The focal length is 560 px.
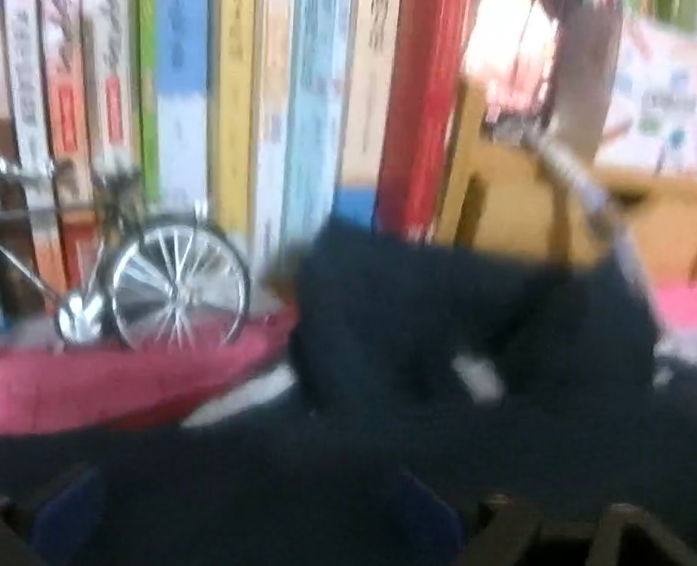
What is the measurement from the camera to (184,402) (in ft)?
0.68

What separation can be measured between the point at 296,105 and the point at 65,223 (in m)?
0.12

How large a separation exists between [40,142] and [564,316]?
25.0 cm

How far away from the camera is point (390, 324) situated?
222mm

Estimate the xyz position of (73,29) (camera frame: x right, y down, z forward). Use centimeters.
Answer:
(-11.1, -11.1, 20.1)

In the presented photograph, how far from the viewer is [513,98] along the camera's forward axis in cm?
30.6

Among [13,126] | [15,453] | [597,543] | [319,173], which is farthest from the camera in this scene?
[319,173]

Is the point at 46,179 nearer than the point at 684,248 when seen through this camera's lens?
Yes

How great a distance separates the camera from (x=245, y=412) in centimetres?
19.0

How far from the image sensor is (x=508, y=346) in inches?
10.04

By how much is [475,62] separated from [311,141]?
0.335 feet

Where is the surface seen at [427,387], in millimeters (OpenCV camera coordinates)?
(32, 41, 222)

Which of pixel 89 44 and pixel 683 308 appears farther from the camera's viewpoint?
pixel 683 308

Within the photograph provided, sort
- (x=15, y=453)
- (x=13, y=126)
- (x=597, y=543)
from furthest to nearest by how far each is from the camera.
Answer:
(x=13, y=126) → (x=15, y=453) → (x=597, y=543)

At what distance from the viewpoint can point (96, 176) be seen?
0.765ft

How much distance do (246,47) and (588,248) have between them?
0.21 meters

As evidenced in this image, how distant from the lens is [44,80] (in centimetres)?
20.5

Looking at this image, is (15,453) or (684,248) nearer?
(15,453)

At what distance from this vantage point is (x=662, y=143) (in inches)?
12.60

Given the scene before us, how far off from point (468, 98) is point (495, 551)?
0.23 meters

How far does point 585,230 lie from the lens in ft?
0.97

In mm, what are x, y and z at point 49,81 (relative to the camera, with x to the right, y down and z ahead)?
(-124, -90, 207)

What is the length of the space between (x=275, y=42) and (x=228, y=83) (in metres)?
0.03
